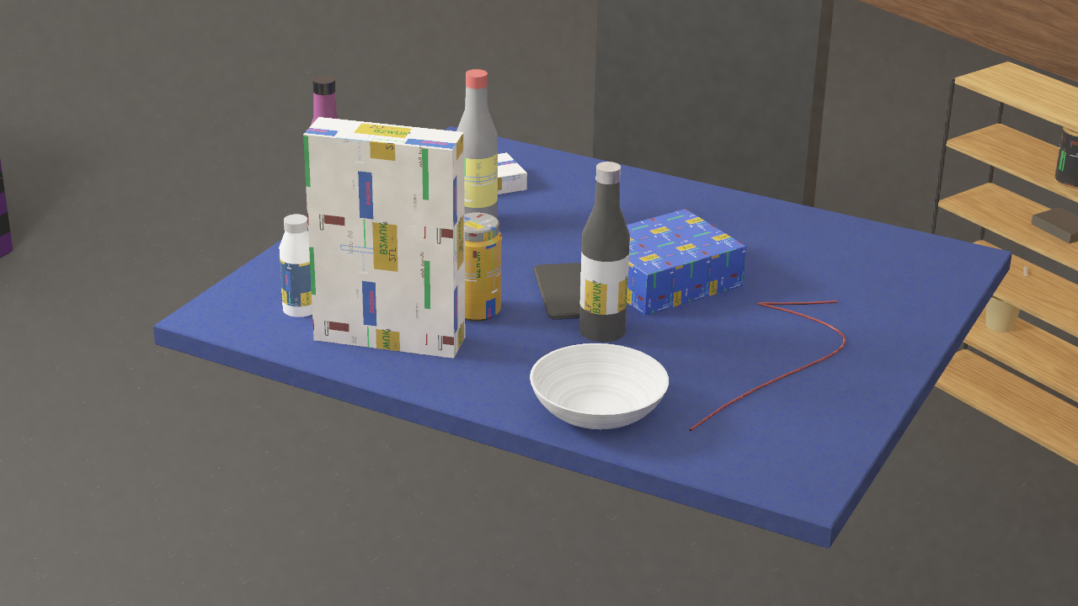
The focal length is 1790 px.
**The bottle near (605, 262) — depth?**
~2.23 meters

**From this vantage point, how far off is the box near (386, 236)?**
~2.18 meters

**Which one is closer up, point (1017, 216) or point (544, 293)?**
Point (544, 293)

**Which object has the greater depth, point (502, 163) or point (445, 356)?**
Point (502, 163)

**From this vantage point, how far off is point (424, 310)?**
~2.22 meters

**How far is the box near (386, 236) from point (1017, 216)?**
~1.81 meters

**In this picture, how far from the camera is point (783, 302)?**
~2.38 meters

